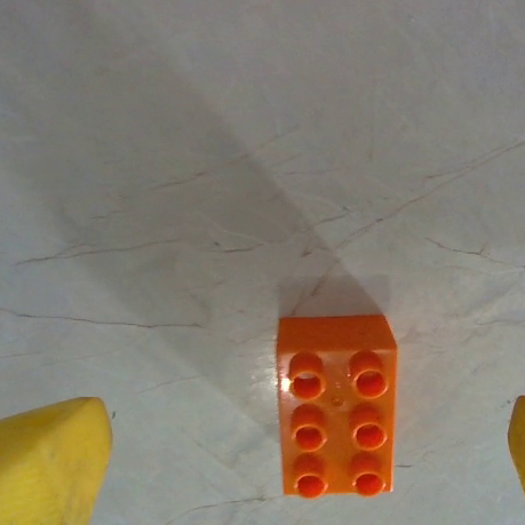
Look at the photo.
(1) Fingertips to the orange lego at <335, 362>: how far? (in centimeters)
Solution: The gap between the jaw tips and the orange lego is about 2.6 cm.
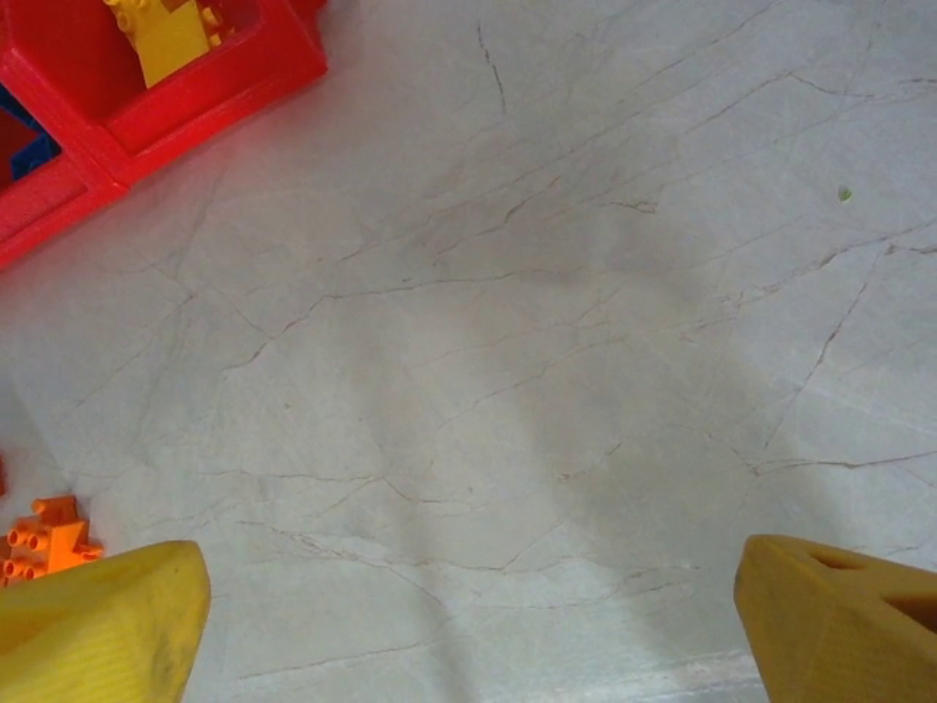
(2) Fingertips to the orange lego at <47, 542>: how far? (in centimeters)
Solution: The gap between the jaw tips and the orange lego at <47, 542> is about 30.0 cm.
